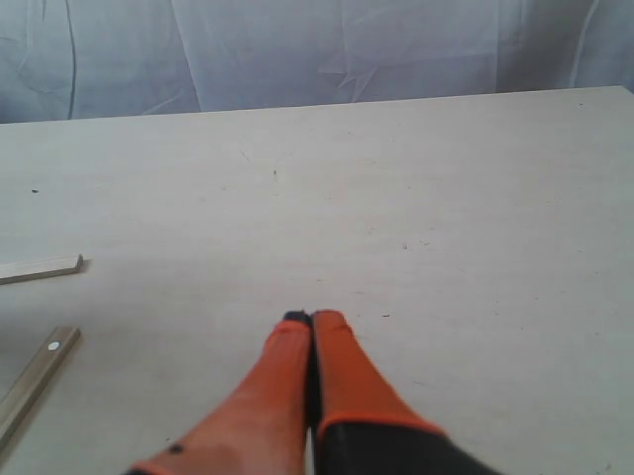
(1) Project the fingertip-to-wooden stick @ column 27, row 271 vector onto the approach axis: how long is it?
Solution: 10.9 inches
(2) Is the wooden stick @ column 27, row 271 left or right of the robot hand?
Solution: Left
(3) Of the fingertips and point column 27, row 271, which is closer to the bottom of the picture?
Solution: The fingertips
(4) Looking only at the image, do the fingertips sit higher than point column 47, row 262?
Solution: No
